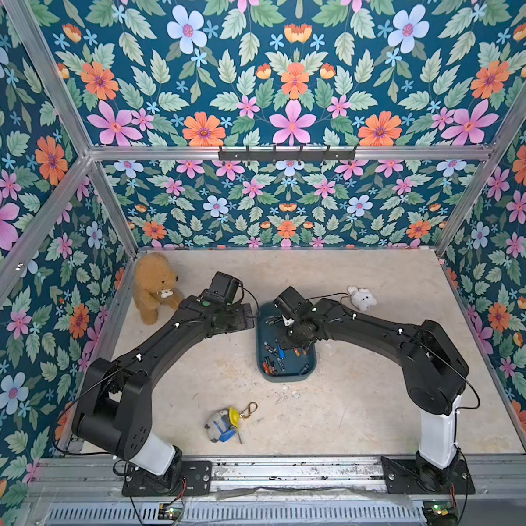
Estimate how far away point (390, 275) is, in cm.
115.1
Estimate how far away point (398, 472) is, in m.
0.74
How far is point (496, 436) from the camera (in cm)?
81.3
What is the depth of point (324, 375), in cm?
91.7
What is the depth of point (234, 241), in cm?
124.6
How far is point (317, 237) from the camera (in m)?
1.24
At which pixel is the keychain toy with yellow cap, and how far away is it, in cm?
(222, 424), 79.1 cm
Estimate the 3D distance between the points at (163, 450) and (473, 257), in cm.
107.9
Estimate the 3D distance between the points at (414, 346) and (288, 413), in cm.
46.1
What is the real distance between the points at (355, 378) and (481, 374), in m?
0.35
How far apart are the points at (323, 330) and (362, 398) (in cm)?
34.1
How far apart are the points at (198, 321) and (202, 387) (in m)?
0.39
